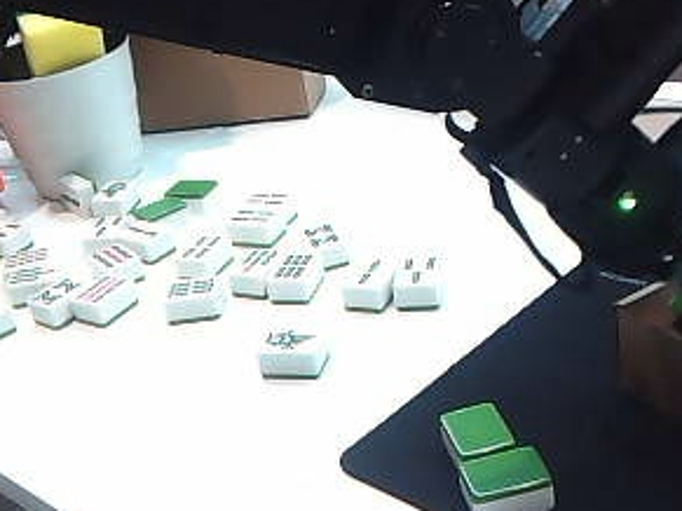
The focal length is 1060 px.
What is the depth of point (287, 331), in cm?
74.5
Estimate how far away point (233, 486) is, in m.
0.65
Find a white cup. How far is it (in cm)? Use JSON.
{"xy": [66, 123], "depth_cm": 104.1}
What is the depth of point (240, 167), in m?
1.08
